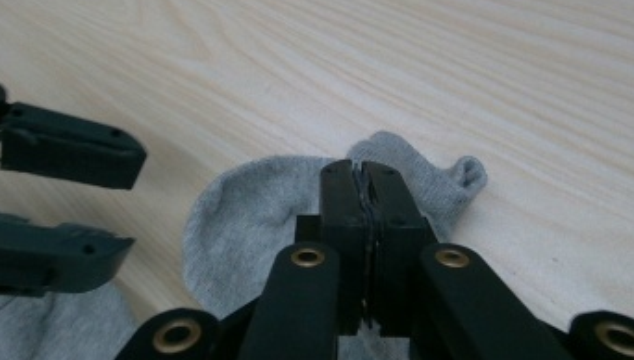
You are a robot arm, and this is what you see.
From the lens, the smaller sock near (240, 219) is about 15 centimetres away.
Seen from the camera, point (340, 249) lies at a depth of 8 centimetres.
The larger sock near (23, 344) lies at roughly 15 centimetres from the camera.
